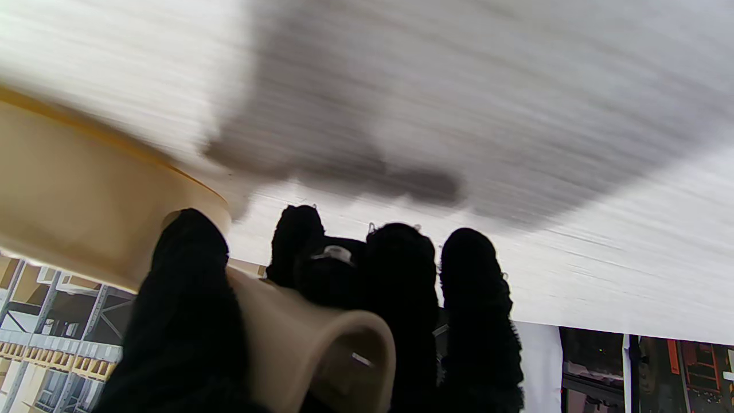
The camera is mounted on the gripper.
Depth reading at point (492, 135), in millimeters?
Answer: 71 millimeters
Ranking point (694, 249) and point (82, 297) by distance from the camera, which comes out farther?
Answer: Point (82, 297)
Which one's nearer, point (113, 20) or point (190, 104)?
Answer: Point (113, 20)
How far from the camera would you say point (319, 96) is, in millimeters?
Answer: 72 millimeters
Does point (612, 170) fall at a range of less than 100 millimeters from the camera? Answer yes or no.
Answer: Yes
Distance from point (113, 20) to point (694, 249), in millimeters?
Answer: 180 millimeters
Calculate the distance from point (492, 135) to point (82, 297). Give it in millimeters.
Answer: 868 millimeters
